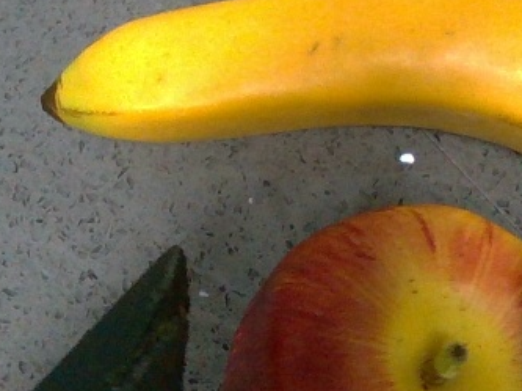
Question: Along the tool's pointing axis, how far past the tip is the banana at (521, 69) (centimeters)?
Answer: around 5.1 cm

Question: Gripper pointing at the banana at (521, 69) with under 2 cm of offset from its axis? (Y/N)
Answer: N

